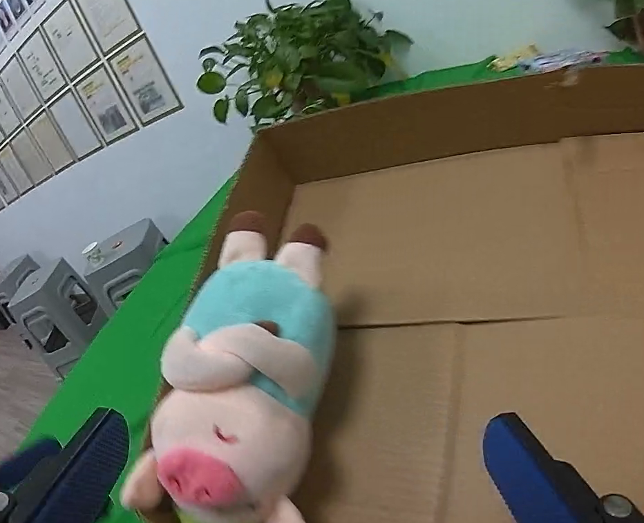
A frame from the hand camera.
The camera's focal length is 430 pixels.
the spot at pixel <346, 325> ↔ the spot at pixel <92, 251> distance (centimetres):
127
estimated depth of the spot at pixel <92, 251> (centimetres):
129
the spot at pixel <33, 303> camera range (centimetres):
142
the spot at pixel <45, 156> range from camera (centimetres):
158
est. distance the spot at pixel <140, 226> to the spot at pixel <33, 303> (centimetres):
59
